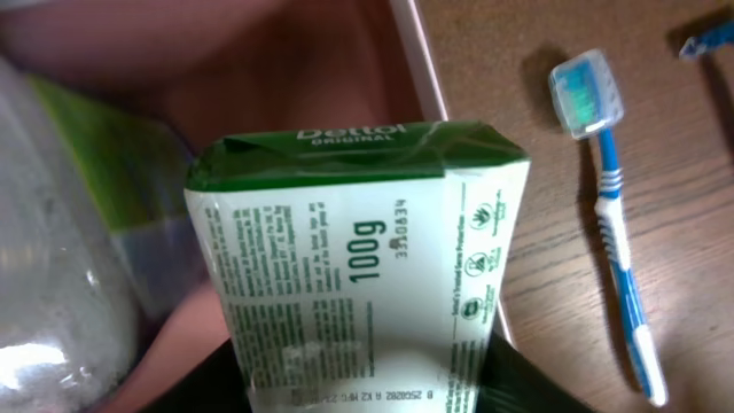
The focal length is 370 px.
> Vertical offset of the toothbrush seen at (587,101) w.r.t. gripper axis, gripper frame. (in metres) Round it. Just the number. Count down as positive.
-0.04
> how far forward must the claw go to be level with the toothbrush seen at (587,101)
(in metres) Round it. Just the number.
0.11
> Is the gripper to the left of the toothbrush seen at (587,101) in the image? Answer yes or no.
yes
